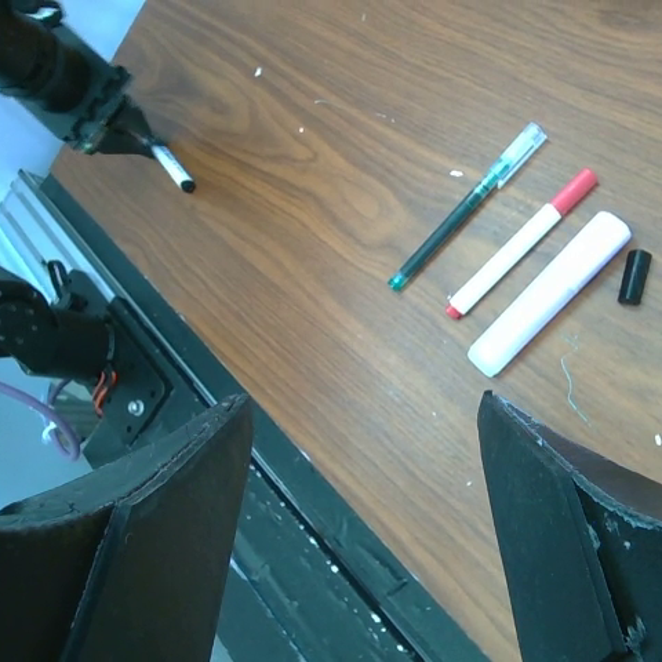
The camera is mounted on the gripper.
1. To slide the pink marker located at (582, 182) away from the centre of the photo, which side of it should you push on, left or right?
left
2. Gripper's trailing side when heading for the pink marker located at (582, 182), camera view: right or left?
left
